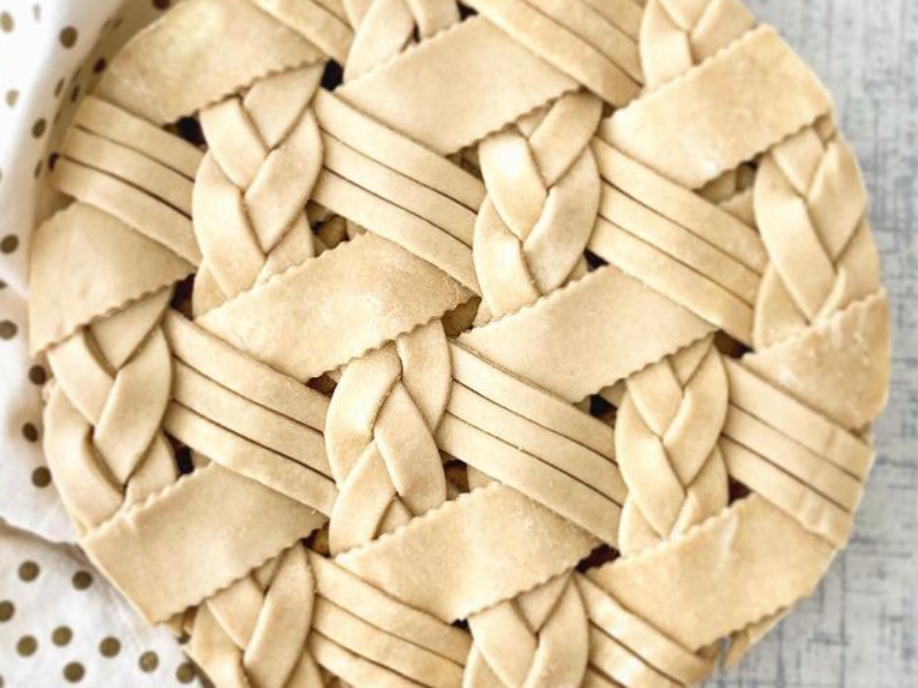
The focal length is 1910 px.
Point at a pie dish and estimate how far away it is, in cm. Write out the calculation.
Pixel: (461, 324)
Edges: (37, 281), (884, 373)
Apparent size = √((884 - 37)² + (373 - 281)²) = 852 px
True size ≈ 25.1 cm
Depth = focal length · true size / apparent size = 1910 · 25.1 / 852 = 56.3 cm
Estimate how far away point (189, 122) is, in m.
0.585
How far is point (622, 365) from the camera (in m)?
0.560
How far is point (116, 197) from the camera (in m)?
0.561
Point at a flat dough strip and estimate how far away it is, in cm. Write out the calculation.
Pixel: (336, 307)
Edges: (218, 335), (455, 281)
Apparent size = √((455 - 218)² + (335 - 281)²) = 243 px
True size ≈ 7.1 cm
Depth = focal length · true size / apparent size = 1910 · 7.1 / 243 = 55.8 cm
